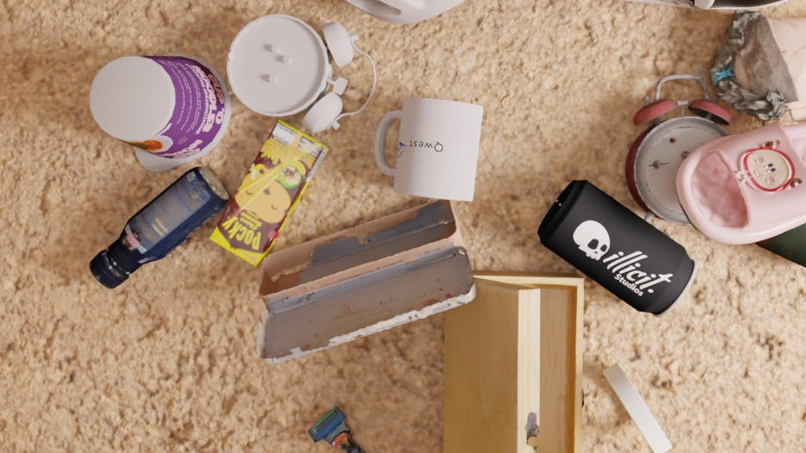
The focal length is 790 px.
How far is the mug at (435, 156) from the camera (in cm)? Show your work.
Endpoints: (374, 149), (479, 149)
Actual size ~ 11.0 cm
Size in pixels = 479 - 374 = 105 px
Distance = focal length * actual size / size in pixels = 790 * 11.0 / 105 = 82.8 cm
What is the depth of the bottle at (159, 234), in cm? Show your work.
Endpoints: (96, 279), (218, 179)
Actual size ~ 16.8 cm
Size in pixels = sqrt((218 - 96)**2 + (279 - 179)**2) = 158 px
Distance = focal length * actual size / size in pixels = 790 * 16.8 / 158 = 84.0 cm
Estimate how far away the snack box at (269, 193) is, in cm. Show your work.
Endpoints: (304, 133), (234, 254)
Actual size ~ 15.1 cm
Size in pixels = sqrt((304 - 234)**2 + (254 - 133)**2) = 140 px
Distance = focal length * actual size / size in pixels = 790 * 15.1 / 140 = 85.2 cm
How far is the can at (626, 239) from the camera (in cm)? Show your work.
Endpoints: (552, 204), (684, 294)
Actual size ~ 16.2 cm
Size in pixels = sqrt((684 - 552)**2 + (294 - 204)**2) = 160 px
Distance = focal length * actual size / size in pixels = 790 * 16.2 / 160 = 80.0 cm
